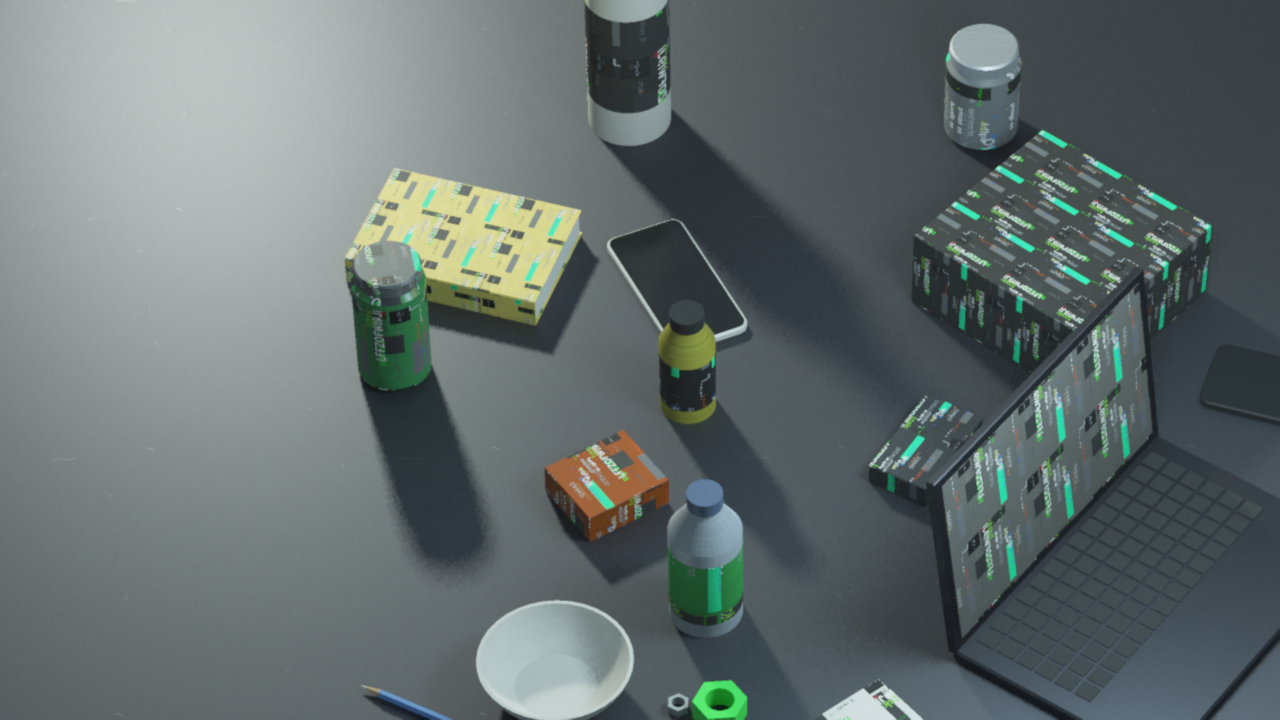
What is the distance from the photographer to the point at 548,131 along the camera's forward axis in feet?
14.100

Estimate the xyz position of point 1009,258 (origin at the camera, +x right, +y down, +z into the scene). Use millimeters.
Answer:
(319, -88, 4054)

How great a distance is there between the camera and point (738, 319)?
411.2 centimetres

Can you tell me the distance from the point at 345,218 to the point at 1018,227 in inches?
24.06

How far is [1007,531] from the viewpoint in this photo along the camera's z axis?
12.588ft

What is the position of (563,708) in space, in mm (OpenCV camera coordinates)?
(-62, 283, 3810)

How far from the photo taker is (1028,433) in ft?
12.507

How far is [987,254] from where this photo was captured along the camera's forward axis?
4058mm

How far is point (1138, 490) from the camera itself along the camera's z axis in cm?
395.4

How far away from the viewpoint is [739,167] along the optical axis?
4.260 metres

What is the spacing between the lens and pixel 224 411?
405.6 centimetres

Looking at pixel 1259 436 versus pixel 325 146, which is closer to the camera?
pixel 1259 436

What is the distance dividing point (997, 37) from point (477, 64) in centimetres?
49.4

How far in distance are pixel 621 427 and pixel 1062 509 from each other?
0.396 m

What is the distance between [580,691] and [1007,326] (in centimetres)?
52.7
